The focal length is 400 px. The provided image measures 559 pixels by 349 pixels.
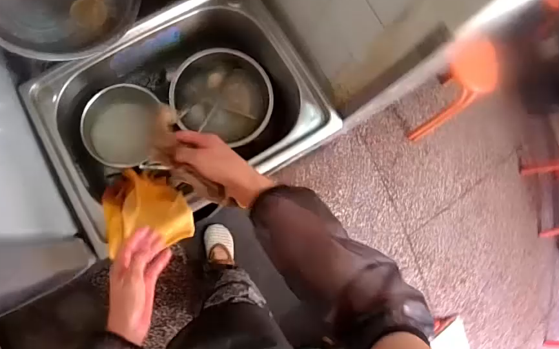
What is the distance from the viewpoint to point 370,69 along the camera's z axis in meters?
0.590

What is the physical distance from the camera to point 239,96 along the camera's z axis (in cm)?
80.7

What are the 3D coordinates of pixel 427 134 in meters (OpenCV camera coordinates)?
(0.650, -0.162, 1.622)

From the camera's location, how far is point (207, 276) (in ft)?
4.075

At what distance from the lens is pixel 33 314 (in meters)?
1.077

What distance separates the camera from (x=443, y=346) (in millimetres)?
971

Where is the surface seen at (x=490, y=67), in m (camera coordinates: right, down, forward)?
(0.750, -0.341, 1.185)

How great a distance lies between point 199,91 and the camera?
0.782 metres

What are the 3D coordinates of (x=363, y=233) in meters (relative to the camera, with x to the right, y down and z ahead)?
(0.325, 0.217, 1.472)

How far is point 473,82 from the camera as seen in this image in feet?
3.986

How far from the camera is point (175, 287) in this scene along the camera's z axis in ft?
4.211

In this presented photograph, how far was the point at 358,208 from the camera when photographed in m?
1.488
